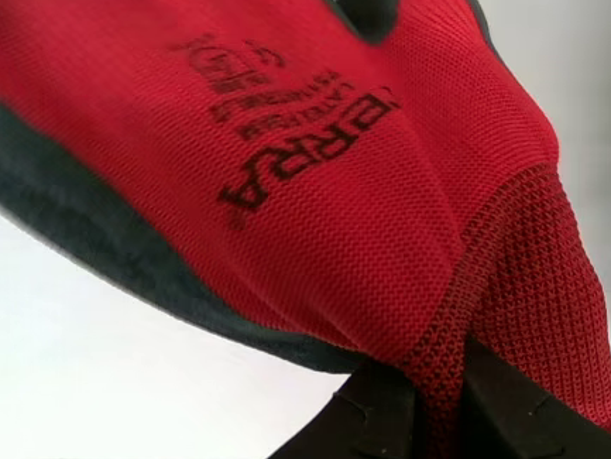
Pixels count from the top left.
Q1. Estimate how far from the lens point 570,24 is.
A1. 26 cm

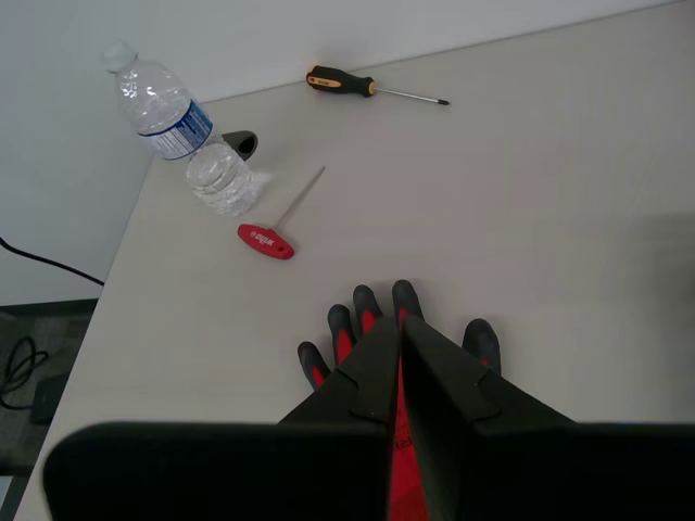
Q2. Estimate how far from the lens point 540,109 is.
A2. 46 cm

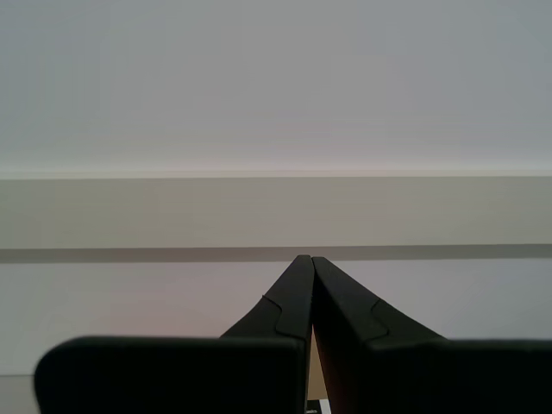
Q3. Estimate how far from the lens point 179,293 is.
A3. 46 cm

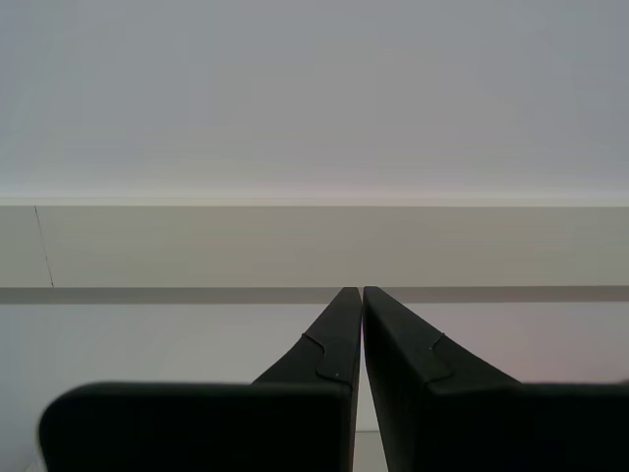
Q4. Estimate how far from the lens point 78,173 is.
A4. 50 cm

